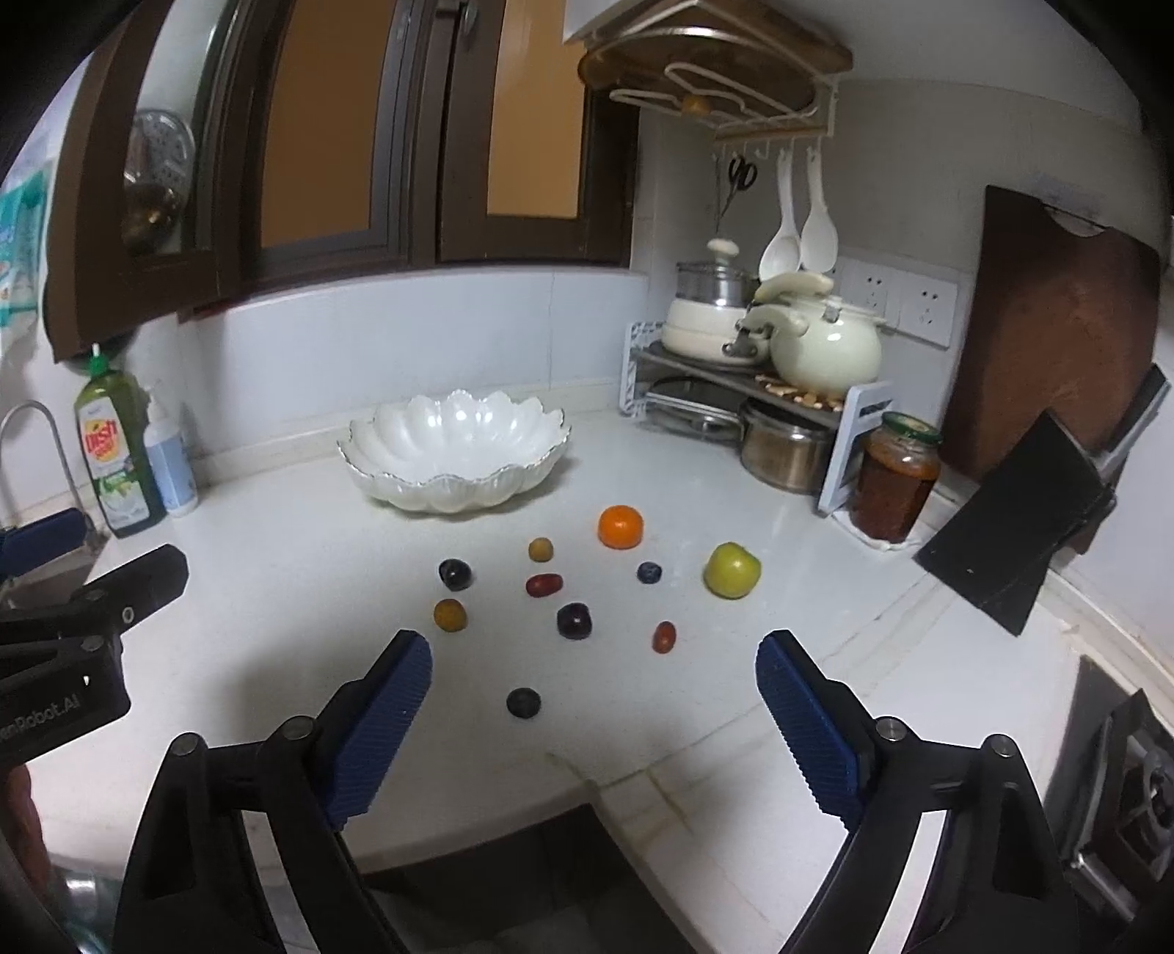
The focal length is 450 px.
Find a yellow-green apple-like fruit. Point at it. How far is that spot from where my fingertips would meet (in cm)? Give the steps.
Where the fingertips would meet: pixel (597, 629), depth ≈ 12.9 cm
Yellow-green apple-like fruit: pixel (732, 571), depth ≈ 36.3 cm
Forward = object depth - fingertip depth = 36.3 - 12.9 = 23.4 cm
Right of the fingertips ≈ 11.5 cm
Down from the fingertips ≈ 1.9 cm
Distance = √(forward² + right² + down²) = √(23.4² + 11.5² + 1.9²) = 26.1 cm
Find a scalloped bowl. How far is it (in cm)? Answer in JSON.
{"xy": [456, 459], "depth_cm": 58.2}
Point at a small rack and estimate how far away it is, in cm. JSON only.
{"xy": [753, 389], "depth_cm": 53.6}
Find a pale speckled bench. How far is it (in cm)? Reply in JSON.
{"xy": [294, 573], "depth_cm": 36.7}
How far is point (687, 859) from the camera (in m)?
0.187
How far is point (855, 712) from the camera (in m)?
0.072
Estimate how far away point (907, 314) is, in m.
0.475
